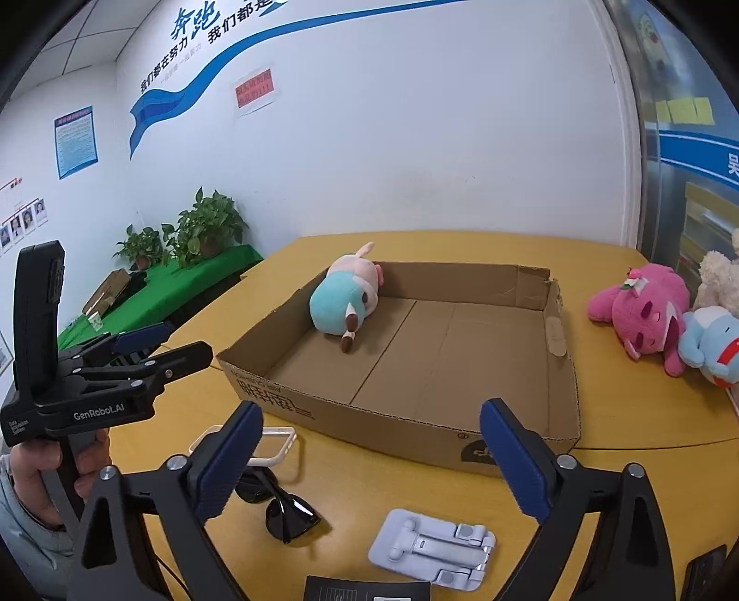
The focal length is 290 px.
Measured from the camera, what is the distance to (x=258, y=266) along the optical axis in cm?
95.9

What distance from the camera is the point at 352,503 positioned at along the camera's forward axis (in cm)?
25.1

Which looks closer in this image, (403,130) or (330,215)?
(403,130)

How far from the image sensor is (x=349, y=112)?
80.4 centimetres

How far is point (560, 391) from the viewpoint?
0.264 metres

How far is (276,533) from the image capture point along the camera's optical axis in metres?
0.219

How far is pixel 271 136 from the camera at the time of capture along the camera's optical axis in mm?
955

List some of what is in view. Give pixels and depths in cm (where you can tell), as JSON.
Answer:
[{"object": "shallow cardboard box", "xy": [561, 370], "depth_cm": 27.7}, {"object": "white phone case", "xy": [273, 444]}, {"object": "blue plush", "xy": [711, 342]}, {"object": "grey folding phone stand", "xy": [434, 546], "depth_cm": 18.3}, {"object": "pink plush", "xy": [642, 315]}, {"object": "black card", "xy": [365, 590]}]

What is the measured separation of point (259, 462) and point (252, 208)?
1.241 m

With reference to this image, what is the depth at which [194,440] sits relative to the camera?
1.122ft

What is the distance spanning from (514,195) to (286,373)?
2.760 ft

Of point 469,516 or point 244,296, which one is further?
point 244,296

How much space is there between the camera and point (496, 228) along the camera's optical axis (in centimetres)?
85.7

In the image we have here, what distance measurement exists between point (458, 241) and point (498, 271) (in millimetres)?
399

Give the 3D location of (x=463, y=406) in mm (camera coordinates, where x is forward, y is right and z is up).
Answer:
(325, 116, -105)

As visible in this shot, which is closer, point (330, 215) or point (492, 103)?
point (492, 103)

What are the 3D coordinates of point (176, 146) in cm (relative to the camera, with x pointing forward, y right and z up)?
(114.1, -113.0, 101.9)

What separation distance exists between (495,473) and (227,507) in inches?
11.87
